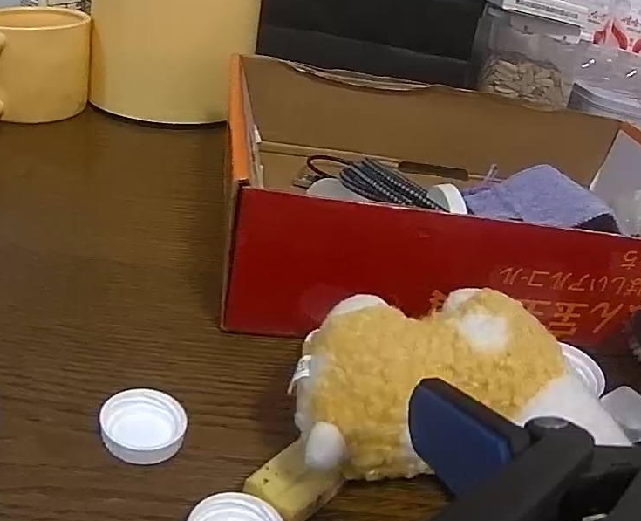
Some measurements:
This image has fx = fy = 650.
Q: Please tell me the depth of the point at (x=146, y=401) as seen from the camera. Give it in cm. Tell me briefly.
A: It's 22.3 cm away.
Q: Please tell me the depth of the point at (x=294, y=485) as seen from the camera. Give it in cm. Tell me briefly.
A: It's 20.3 cm away.
Q: Please tell me the depth of the point at (x=263, y=44) as seen from the camera. Give it in cm. Tell me briefly.
A: It's 60.8 cm away.
Q: Please tell me the depth of the point at (x=126, y=182) as seen from the camera. Give it in cm. Tell me briefly.
A: It's 39.4 cm away.
